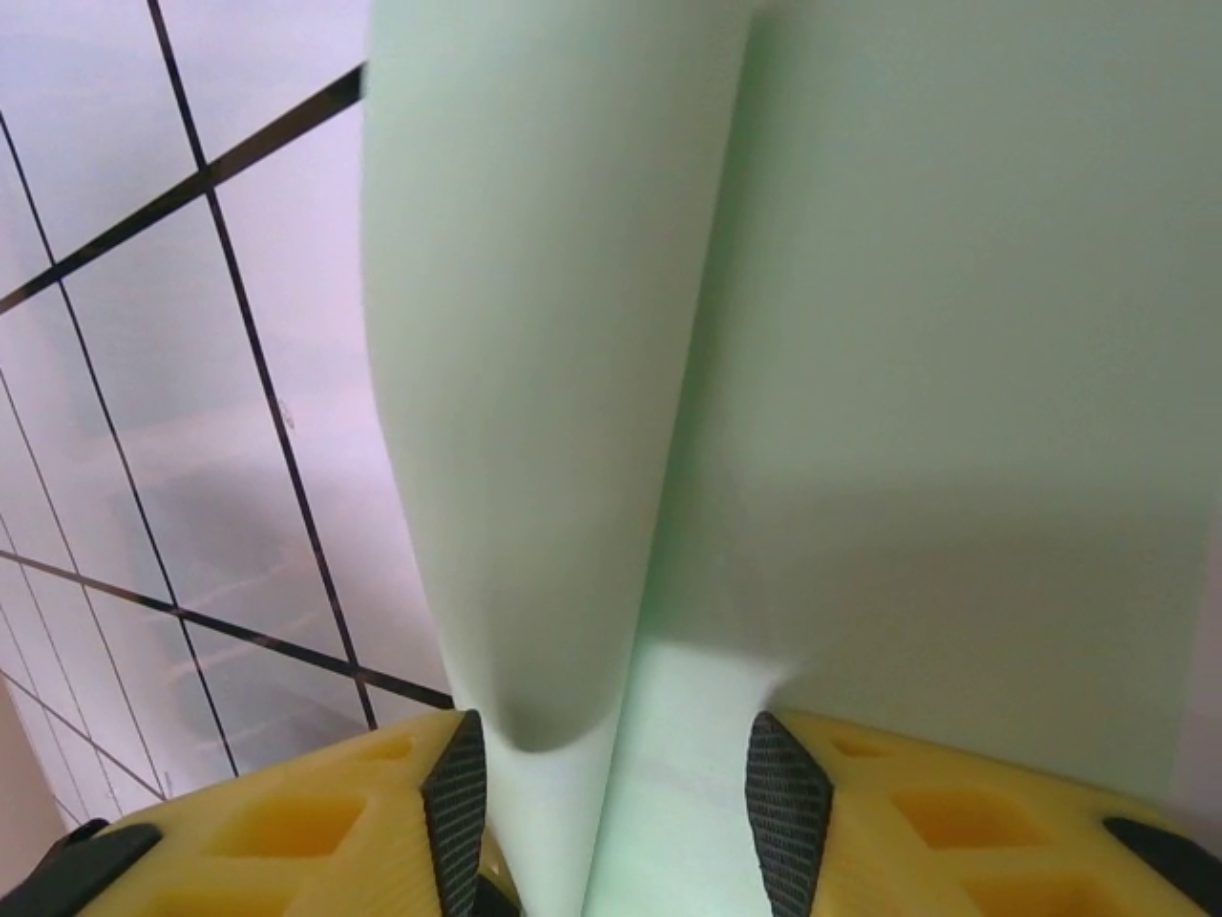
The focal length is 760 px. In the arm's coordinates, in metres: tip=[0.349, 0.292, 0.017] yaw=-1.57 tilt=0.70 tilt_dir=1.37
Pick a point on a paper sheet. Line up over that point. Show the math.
Paper sheet: at (545, 142)
Where the gripper would land: (674, 705)
Error right in the image ≈ -0.012 m
Error up in the image ≈ 0.069 m
Image right, in the arm's axes = (cos(yaw), sin(yaw)) = (cos(-1.57), sin(-1.57)) = (0.001, -1.000)
Image up, in the arm's axes = (-sin(yaw), cos(yaw)) = (1.000, 0.001)
Move = error right * image right + error up * image up = -0.012 * (0.001, -1.000) + 0.069 * (1.000, 0.001) = (0.069, 0.012) m
Goal = tip + move = (0.349, 0.292) + (0.069, 0.012) = (0.418, 0.304) m
Length of the move = sqrt(0.069^2 + 0.012^2) = 0.070 m
Lined up before the move (within 0.02 m)? 0.070 >= 0.02, so no
